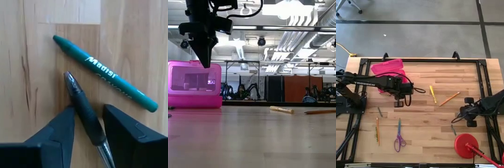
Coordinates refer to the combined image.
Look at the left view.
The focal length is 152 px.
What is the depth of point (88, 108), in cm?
9.3
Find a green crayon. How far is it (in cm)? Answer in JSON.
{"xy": [104, 73], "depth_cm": 9.1}
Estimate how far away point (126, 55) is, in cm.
9.2
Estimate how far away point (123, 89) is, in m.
0.09
